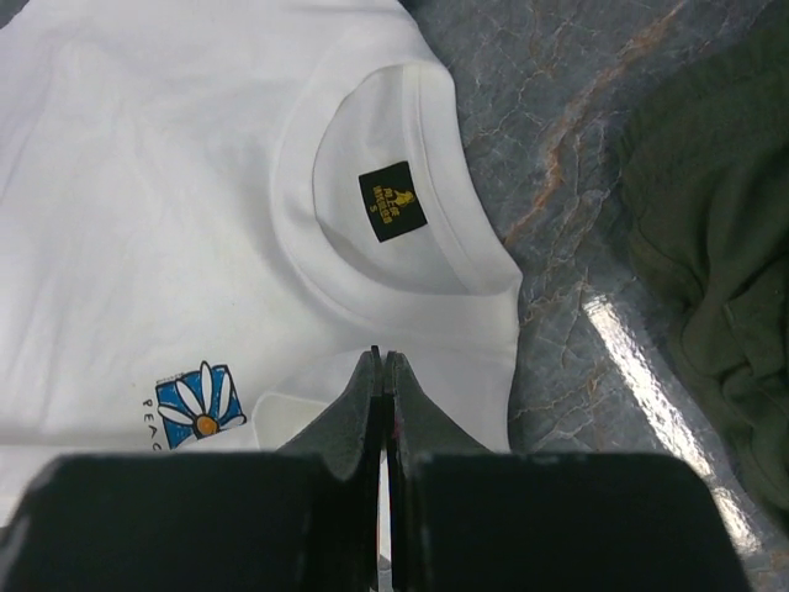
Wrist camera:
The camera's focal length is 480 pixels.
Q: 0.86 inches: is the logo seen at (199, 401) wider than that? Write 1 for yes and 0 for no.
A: 1
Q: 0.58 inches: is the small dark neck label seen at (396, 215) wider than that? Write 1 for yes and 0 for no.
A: 1
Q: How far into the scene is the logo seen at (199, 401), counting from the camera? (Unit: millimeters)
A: 335 millimeters
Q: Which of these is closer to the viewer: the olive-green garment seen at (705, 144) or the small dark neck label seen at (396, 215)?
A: the olive-green garment
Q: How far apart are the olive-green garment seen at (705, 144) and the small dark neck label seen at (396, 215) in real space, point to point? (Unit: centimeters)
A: 15.4 centimeters
